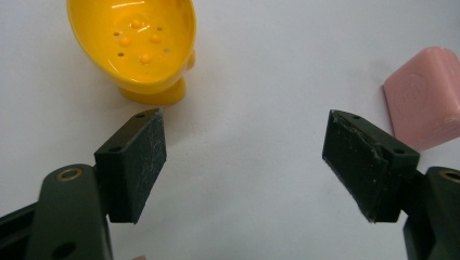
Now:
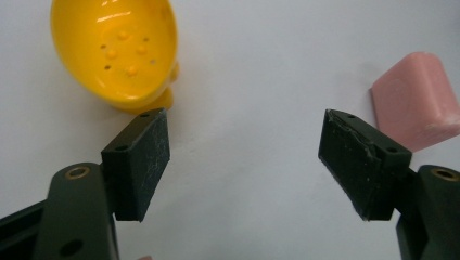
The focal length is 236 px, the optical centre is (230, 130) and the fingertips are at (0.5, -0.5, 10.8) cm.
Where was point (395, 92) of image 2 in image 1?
[410, 87]
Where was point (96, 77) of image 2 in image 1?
[109, 62]
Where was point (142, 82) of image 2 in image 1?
[156, 70]
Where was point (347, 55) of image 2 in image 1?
[358, 53]
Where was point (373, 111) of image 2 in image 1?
[386, 107]
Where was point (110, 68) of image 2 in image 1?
[123, 55]
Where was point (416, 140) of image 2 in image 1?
[434, 134]
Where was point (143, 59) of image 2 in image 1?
[157, 47]
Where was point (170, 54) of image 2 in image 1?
[187, 42]
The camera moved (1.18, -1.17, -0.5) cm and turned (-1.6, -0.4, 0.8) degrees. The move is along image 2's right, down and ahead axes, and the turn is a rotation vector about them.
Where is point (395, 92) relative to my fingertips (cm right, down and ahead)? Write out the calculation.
Match in image 1: (410, 87)
Lens distortion: small
Without the rotation = (410, 87) rotated by (1.6, 0.4, -0.8) degrees = (413, 77)
Disparity in x = 413 - 395 = 18 px
Pixels from centre = 413 - 230 = 183 px
Depth = (focal length × move right - pixels from centre × move ahead) / disparity = (236 × 1.18 - 183 × (-0.5)) / 18 = (278.48 - (-91.5)) / 18 = 369.98 / 18 = 20.6 cm
Right of the camera ≈ 14.6 cm
Down from the camera ≈ -3.3 cm
Offset = (right, down, depth) - fingertips = (14.6, -3.3, 20.6) - (0.5, -0.5, 10.8) = (14.1, -2.8, 9.8) cm
Would closing now pinch that exact spot? no
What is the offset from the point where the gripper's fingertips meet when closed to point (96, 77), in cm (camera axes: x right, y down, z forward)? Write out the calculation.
Match in image 1: (109, 62)
Lens distortion: small
Without the rotation = (109, 62) rotated by (1.6, 0.4, -0.8) degrees = (109, 57)
Disparity in y = 57 - 77 = -20 px
Pixels from centre = 57 - 130 = -73 px
Depth = (focal length × move down - pixels from centre × move ahead) / disparity = (236 × (-1.17) - (-73) × (-0.5)) / (-20) = (-276.12 - 36.5) / (-20) = -312.62 / (-20) = 15.6 cm
Right of the camera = (x - centre x) × depth / focal length = (96 - 230) × 15.6 / 236 = -8.9 cm
Down from the camera = (y - centre y) × depth / focal length = (77 - 130) × 15.6 / 236 = -3.5 cm
Offset = (right, down, depth) - fingertips = (-8.9, -3.5, 15.6) - (0.5, -0.5, 10.8) = (-9.4, -3.0, 4.8) cm
Would closing now pinch that exact spot? no
